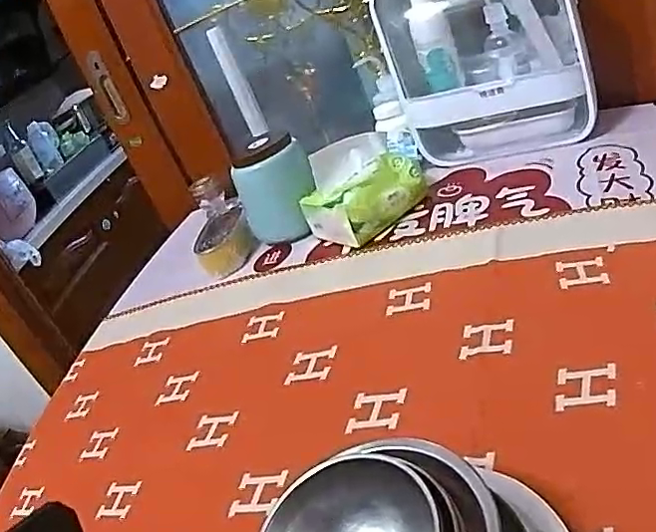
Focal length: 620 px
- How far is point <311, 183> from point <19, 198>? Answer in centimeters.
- 125.8cm
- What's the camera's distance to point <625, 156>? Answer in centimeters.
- 69.5cm
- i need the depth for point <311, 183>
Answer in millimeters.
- 819mm
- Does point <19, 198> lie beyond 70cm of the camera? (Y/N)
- Y
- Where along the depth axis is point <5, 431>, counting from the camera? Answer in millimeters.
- 1682mm
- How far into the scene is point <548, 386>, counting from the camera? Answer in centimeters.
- 43.7cm
